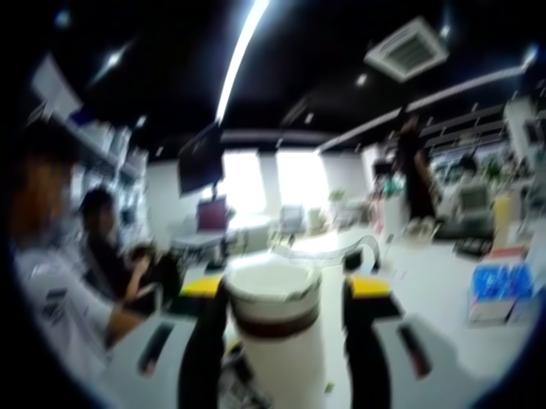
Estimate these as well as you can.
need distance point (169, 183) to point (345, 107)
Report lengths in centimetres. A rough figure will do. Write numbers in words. four hundred seventy-one centimetres
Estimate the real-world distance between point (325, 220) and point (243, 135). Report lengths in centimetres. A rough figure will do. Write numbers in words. three hundred seven centimetres
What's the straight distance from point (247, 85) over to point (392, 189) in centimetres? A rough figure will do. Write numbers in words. three hundred sixty-eight centimetres
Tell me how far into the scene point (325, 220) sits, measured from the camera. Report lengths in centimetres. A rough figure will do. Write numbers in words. four hundred seventy-two centimetres
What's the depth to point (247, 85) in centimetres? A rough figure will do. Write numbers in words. two hundred fifty-five centimetres
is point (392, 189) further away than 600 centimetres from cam no
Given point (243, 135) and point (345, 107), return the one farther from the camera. point (243, 135)
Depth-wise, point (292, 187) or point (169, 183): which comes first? point (169, 183)
